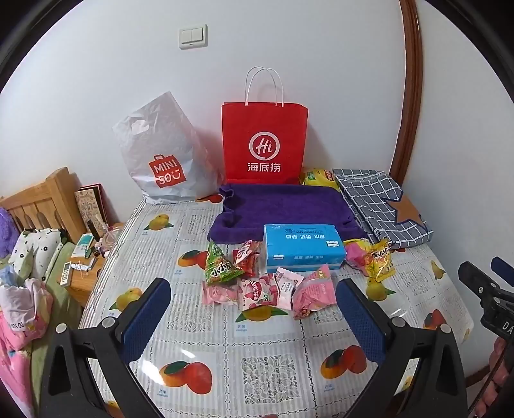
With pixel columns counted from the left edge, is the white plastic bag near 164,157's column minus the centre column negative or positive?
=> negative
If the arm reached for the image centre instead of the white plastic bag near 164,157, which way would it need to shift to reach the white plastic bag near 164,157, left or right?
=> left
